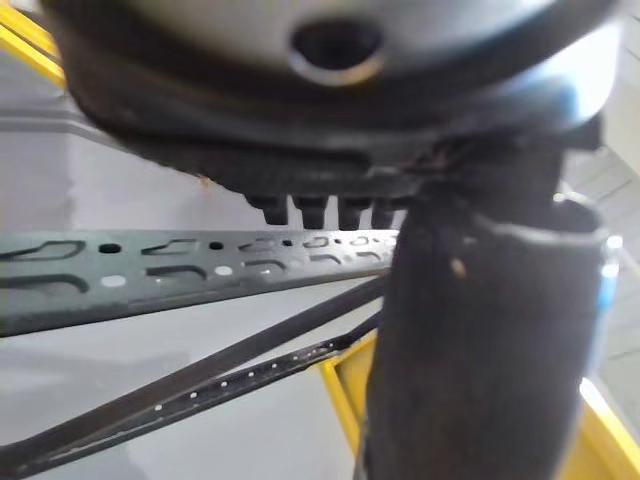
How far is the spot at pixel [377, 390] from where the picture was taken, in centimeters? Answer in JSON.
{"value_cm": 6.9}
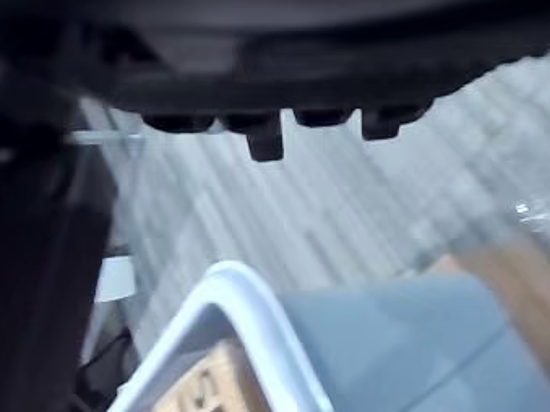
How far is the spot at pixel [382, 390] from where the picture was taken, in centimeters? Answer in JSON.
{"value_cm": 30.6}
